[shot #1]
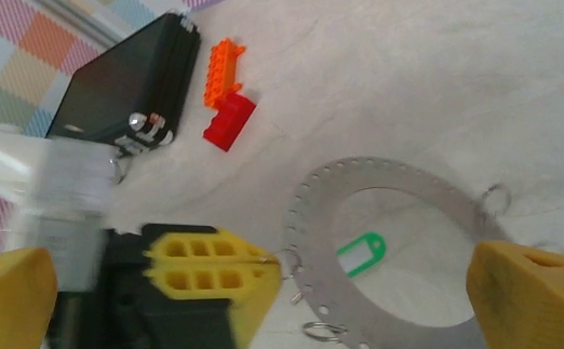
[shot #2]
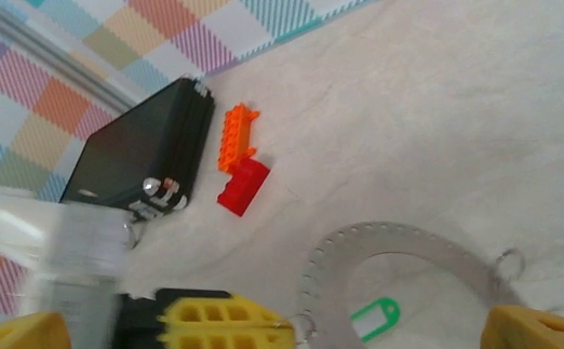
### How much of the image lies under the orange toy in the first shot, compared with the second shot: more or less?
more

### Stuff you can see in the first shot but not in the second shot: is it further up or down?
down

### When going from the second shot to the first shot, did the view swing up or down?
down

